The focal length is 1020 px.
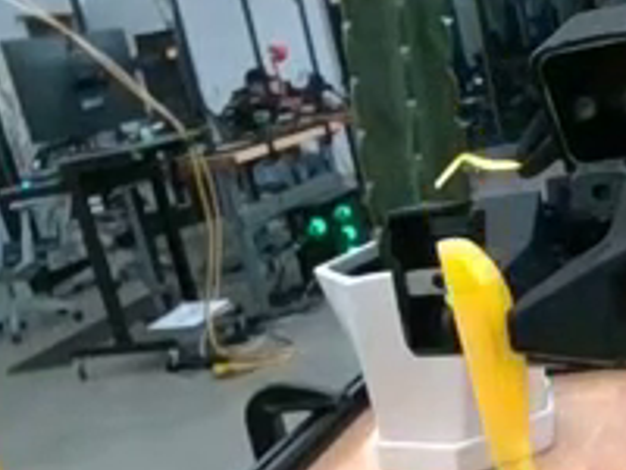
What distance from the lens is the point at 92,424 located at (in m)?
3.898

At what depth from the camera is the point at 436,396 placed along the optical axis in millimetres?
616

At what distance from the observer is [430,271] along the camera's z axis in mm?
386

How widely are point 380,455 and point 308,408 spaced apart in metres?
0.114

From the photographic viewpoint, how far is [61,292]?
5715mm

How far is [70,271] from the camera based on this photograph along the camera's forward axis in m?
5.669

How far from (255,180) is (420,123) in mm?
4633

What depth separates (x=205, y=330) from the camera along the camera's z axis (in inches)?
166.08

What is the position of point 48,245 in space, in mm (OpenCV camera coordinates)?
(-1322, 75, 5673)

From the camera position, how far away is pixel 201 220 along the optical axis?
4981 millimetres

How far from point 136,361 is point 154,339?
0.723ft

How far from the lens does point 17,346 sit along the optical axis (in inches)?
210.16

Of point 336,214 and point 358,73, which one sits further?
point 336,214

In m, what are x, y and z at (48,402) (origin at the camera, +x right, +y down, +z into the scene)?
(-1.039, 0.689, 4.371)

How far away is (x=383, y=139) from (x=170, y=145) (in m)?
4.192

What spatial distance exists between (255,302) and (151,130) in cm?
92.6

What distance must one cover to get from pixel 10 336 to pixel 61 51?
161.4cm

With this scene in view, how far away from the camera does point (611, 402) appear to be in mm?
681

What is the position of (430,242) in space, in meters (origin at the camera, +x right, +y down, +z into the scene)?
(0.044, 0.003, 0.381)
